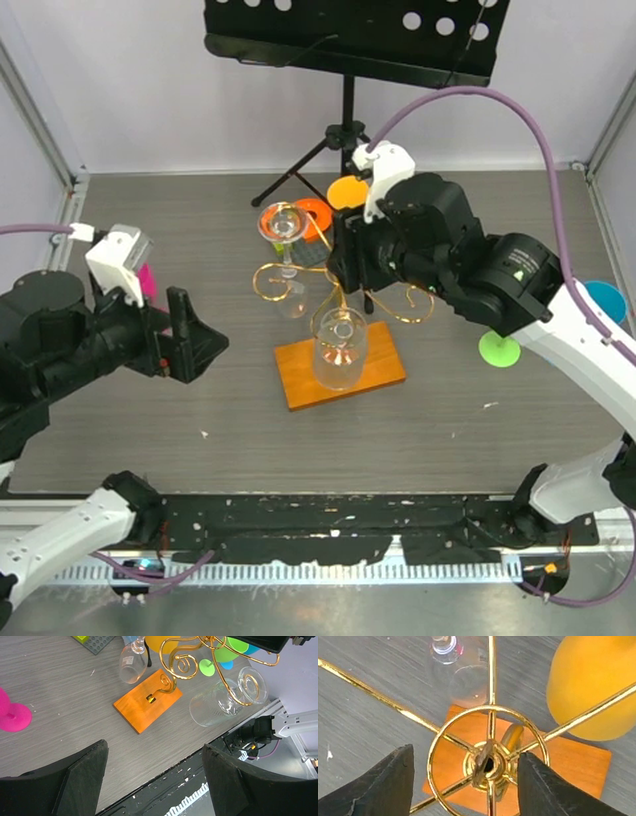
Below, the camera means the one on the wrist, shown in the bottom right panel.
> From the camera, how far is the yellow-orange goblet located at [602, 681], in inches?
9.3
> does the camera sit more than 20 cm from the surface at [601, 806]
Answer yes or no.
no
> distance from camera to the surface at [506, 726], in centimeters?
48.2
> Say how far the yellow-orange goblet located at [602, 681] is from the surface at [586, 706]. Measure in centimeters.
2.6
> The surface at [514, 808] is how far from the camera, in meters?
0.464
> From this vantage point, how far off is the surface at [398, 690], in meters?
0.530
